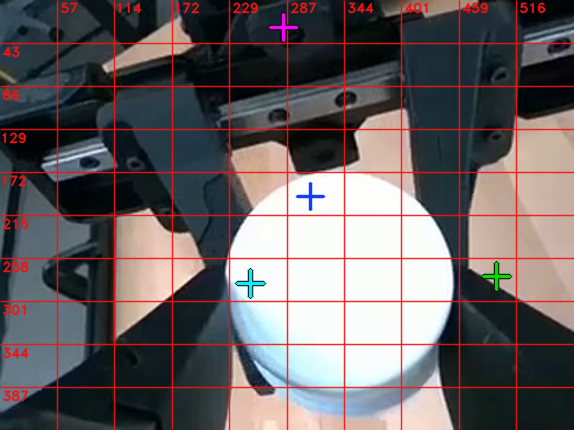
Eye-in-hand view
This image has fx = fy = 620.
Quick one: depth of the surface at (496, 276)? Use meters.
Depth: 0.432 m.
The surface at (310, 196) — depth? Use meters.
Roughly 0.100 m from the viewpoint.
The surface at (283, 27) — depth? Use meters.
It's roughly 0.156 m from the lens.
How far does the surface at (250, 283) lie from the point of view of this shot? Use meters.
It's roughly 0.096 m from the lens.
